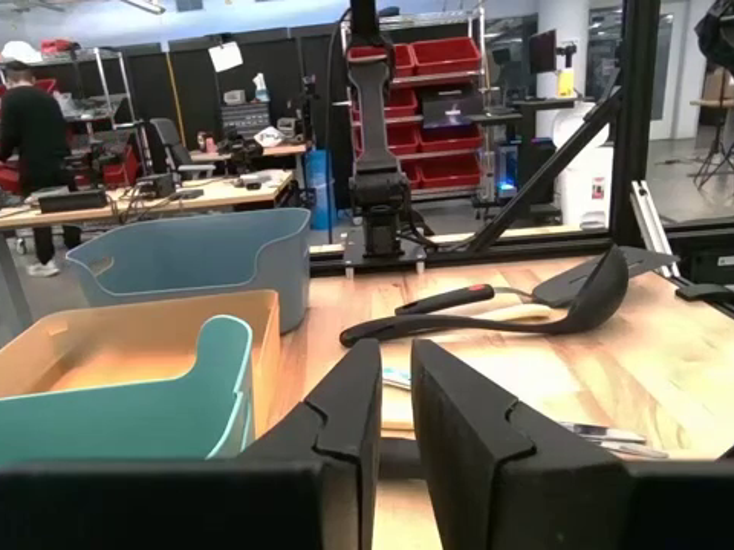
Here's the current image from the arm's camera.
1. Is the gap between the camera and the point at 508,142 smaller than 9 m?
Yes.
2. Please tell me the depth of the point at 331,262 as seen from the camera.
Approx. 0.789 m.
3. What's the 3D distance the point at 508,142 to the point at 331,262?
Approx. 3.913 m.
4. From the camera, how far is the point at 710,449?
Approx. 0.350 m.
